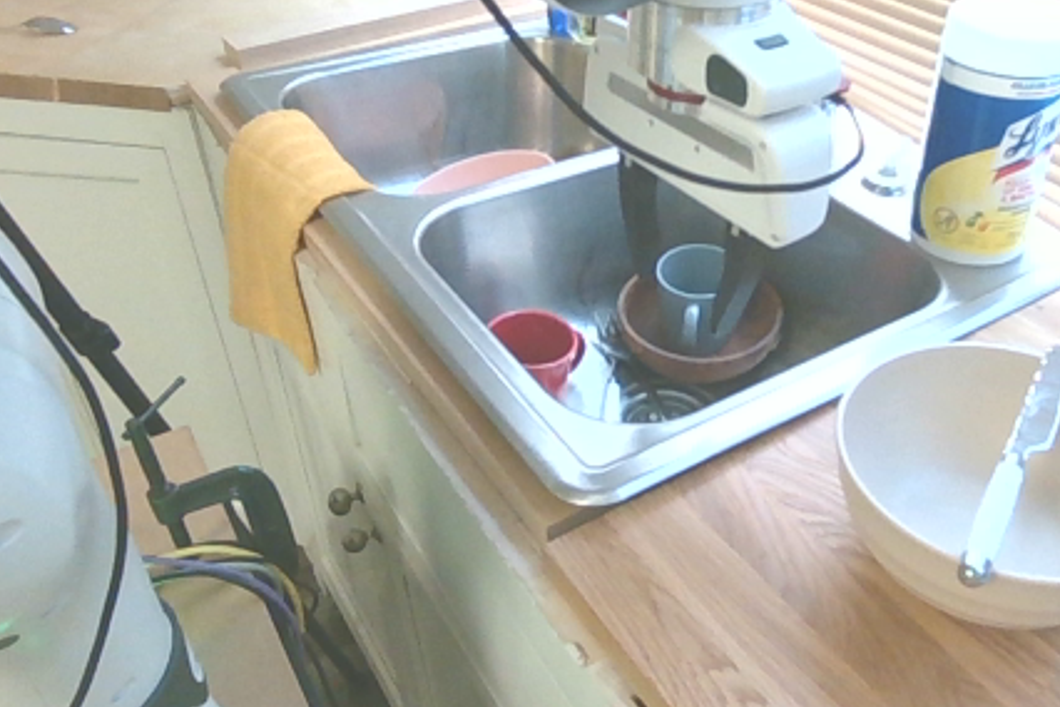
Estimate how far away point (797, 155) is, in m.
0.53
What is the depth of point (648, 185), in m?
0.67
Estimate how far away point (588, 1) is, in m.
0.46
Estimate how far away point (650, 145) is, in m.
0.63
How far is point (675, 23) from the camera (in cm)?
53.1
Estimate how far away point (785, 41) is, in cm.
53.2
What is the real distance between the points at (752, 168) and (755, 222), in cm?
3.3
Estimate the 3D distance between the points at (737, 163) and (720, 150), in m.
0.01
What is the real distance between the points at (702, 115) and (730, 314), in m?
0.14
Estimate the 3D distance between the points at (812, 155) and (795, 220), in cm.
3.7
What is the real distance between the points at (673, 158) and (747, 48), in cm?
10.5
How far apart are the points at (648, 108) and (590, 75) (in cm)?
6.1
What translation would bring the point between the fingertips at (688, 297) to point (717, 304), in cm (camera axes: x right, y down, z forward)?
1.6, 0.6, -4.6
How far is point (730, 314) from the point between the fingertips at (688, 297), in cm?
5.2
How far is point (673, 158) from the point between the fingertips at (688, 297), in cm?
11.4
